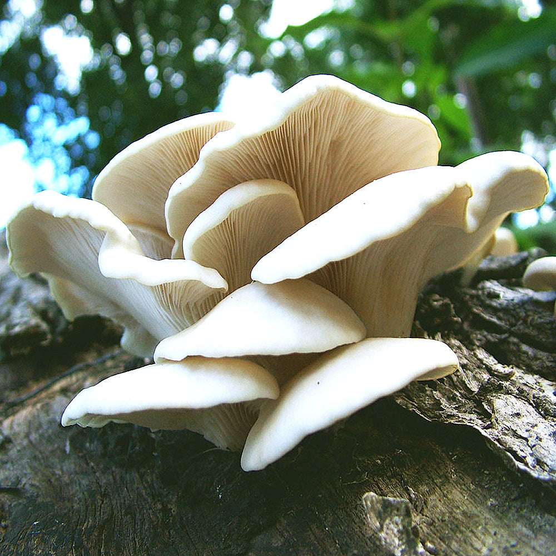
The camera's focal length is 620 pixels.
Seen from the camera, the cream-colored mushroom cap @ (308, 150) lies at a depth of 198 mm.
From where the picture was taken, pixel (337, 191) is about 212 mm away.
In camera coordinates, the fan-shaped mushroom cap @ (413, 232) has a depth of 190 mm.
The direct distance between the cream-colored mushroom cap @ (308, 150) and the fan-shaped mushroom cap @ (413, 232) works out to 43 mm.
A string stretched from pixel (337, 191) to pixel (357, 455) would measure 88 mm.
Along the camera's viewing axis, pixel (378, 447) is 182 mm out.
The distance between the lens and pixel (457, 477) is 174 mm.
